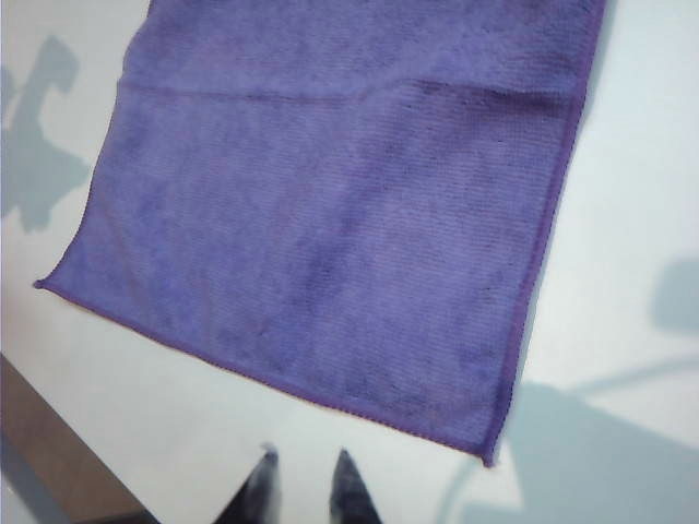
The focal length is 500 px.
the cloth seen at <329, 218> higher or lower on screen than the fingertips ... Higher.
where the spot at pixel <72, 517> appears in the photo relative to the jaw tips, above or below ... Below.
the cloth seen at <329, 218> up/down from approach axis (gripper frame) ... Down: 30 mm.
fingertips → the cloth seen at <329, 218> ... 162 mm.
